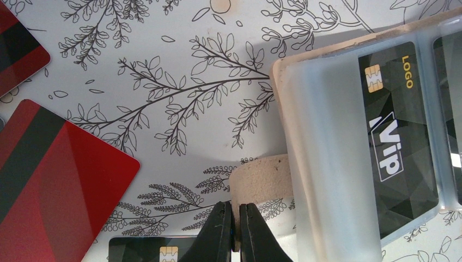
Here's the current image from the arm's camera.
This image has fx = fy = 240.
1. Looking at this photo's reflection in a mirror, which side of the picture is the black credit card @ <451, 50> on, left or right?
left
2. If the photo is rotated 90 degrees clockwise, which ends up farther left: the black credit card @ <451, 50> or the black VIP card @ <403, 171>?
the black VIP card
